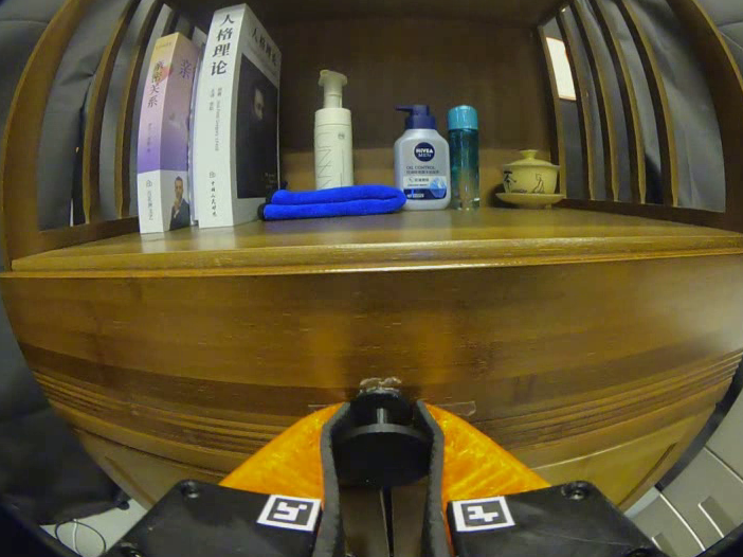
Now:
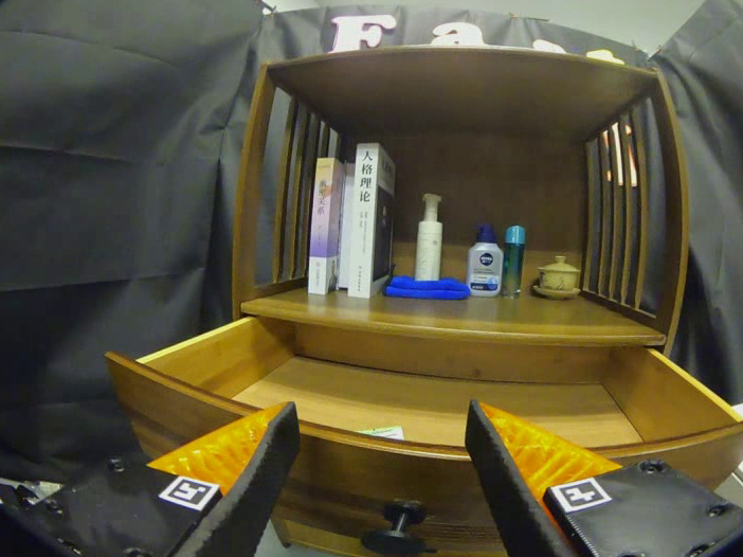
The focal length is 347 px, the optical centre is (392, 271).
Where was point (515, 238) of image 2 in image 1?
[465, 123]
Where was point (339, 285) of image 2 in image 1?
[193, 216]
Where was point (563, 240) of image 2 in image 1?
[524, 143]
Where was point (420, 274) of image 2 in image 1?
[322, 184]
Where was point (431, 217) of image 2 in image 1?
[333, 103]
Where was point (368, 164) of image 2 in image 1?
[228, 28]
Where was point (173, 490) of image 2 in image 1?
on the gripper
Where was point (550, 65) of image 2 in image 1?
out of view
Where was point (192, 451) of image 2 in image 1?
on the gripper
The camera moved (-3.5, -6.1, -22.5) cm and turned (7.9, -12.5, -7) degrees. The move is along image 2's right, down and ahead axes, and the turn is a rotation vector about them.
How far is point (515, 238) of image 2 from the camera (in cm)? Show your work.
In image 1: (465, 123)
Lens distortion: too large to triangulate
Estimated depth ≈ 58.7 cm
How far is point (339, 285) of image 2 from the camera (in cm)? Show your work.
In image 1: (193, 216)
Lens distortion: too large to triangulate
Estimated depth ≈ 57.1 cm
